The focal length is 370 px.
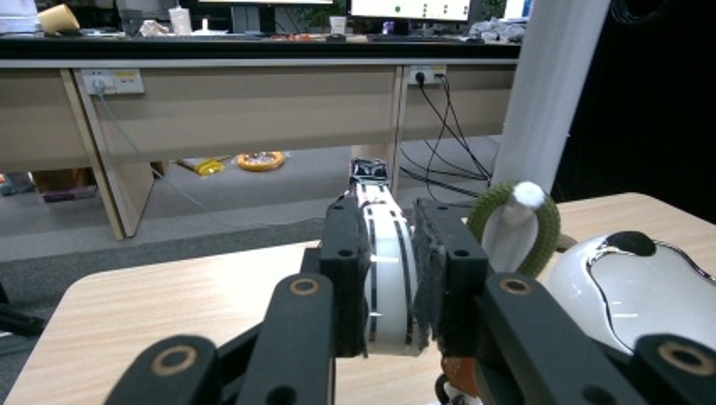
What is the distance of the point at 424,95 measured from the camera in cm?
165.6

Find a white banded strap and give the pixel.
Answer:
(372, 198)

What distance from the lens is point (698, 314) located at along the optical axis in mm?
267

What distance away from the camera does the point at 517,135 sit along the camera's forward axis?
12.0cm

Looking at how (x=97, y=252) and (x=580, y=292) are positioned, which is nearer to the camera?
(x=580, y=292)

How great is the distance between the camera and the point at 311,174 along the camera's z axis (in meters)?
2.133

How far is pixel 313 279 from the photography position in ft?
0.238

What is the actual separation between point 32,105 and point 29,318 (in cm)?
67.2

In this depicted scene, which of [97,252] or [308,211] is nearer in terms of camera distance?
[97,252]

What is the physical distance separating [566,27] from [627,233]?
213 millimetres

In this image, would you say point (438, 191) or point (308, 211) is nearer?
point (308, 211)

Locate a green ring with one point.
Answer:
[485,206]

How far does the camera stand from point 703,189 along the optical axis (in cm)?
104.6

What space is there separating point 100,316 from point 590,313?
0.382 metres

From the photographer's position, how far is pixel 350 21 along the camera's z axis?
175.0 cm

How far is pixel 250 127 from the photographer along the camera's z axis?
145.6cm

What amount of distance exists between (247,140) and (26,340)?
924mm

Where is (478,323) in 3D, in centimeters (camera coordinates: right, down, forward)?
(2.5, 2.5, 7.7)

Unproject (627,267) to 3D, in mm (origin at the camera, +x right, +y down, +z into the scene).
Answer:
(210, 50, 283)
